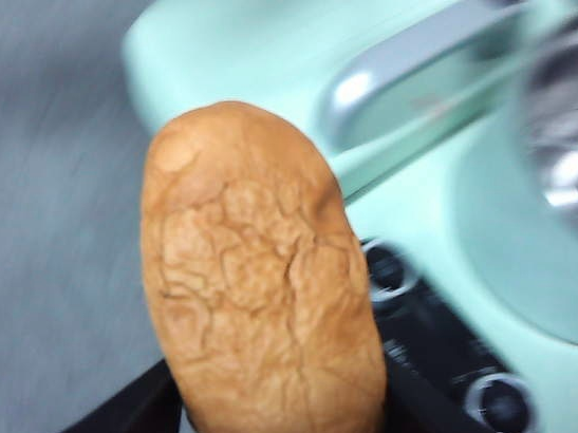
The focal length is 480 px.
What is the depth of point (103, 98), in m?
0.376
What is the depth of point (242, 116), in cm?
10.0
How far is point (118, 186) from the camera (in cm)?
34.4
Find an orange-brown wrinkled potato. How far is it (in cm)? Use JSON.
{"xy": [256, 268], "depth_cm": 9.2}
